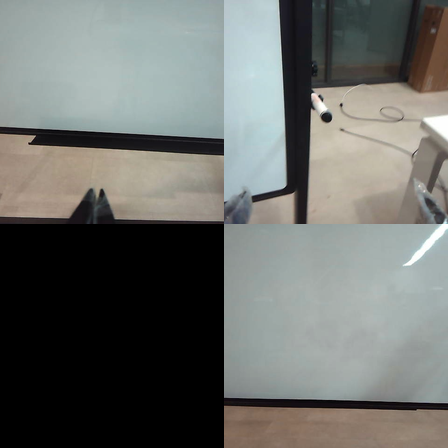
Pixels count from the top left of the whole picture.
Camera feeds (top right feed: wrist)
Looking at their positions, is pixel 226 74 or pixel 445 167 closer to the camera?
pixel 226 74

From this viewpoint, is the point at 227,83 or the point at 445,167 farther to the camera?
the point at 445,167

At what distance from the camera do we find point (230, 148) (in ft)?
1.060

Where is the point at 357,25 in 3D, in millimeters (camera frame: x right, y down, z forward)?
(238, -948, 2315)

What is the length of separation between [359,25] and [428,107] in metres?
1.177

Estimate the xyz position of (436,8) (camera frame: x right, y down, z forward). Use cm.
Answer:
(105.5, -108.6, 216.2)

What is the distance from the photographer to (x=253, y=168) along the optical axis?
351 mm

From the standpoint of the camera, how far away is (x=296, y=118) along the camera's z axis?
32.1 centimetres

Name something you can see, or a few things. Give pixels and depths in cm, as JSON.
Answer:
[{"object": "pen", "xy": [319, 108], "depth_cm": 29.5}, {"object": "whiteboard", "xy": [243, 98], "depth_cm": 29.4}]

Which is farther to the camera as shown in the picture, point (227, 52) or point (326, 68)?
point (326, 68)

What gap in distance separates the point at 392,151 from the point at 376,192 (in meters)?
0.420

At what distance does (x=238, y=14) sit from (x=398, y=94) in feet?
8.023

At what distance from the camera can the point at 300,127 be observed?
1.078 ft

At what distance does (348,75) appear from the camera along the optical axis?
256.3 cm

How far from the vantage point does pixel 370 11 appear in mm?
2283

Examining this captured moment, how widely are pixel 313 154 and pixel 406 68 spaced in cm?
182.4

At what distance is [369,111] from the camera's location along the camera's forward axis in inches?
83.79

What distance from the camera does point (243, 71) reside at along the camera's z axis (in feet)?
0.912
